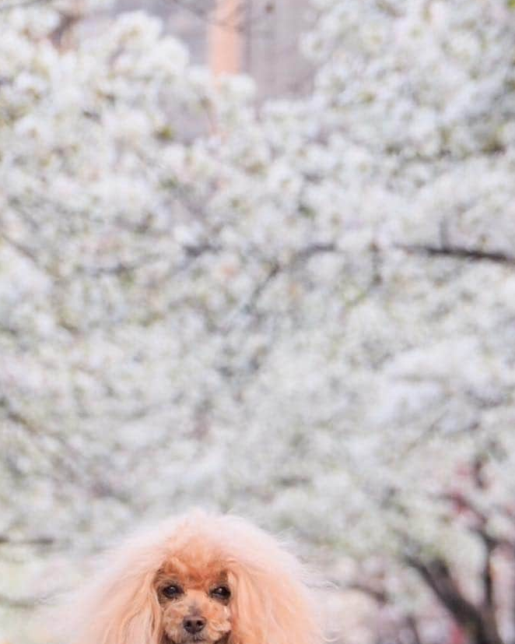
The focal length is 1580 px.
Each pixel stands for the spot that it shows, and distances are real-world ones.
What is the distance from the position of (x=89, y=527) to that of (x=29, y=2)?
12365 millimetres

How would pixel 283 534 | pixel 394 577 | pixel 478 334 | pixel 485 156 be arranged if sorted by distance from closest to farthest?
pixel 283 534 → pixel 485 156 → pixel 478 334 → pixel 394 577

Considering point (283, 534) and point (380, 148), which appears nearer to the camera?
point (283, 534)

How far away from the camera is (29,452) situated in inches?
611

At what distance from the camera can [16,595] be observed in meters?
33.8

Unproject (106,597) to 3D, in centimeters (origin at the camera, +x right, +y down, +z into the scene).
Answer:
(-41, 75, 430)

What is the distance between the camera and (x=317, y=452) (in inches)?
715

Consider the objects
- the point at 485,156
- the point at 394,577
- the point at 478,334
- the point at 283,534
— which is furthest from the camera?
the point at 394,577

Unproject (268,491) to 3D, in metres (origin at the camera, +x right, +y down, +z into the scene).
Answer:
(0.14, 2.14, 19.85)

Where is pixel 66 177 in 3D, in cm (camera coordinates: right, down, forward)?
(-138, -104, 1142)

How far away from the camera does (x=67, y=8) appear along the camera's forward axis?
11037 mm

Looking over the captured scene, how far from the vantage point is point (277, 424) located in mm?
17523

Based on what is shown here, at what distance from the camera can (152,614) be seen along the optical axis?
166 inches

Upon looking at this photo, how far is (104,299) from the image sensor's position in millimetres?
12883

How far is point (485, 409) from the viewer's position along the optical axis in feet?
46.8

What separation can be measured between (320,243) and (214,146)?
3.82 ft

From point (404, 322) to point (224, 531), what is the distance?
32.9 feet

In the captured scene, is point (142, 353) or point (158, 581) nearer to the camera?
point (158, 581)

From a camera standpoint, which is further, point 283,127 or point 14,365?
point 14,365

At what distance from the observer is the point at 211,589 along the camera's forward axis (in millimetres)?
4279

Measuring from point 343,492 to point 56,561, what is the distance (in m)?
10.5

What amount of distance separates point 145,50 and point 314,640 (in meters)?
7.22

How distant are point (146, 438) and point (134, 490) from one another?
1.43 meters
